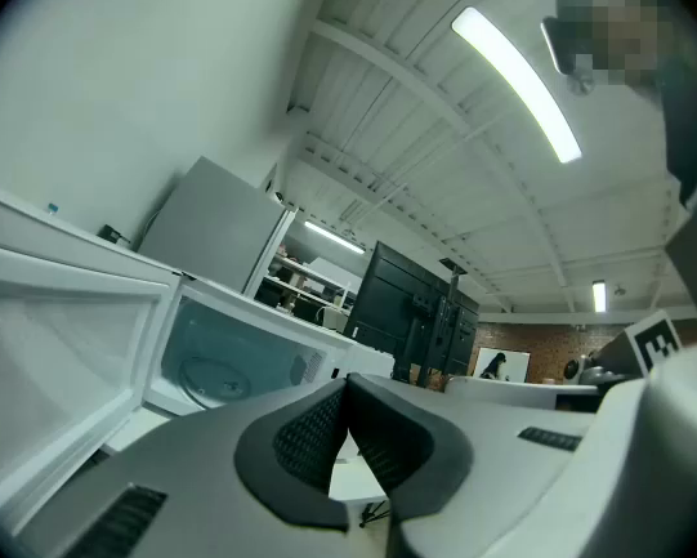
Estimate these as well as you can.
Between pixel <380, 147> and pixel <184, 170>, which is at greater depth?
Pixel <380, 147>.
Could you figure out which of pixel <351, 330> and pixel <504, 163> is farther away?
Pixel <504, 163>.
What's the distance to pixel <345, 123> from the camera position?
About 1.71 m.
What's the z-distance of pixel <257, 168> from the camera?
About 1.41 m.
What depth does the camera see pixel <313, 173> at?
About 2.41 m.
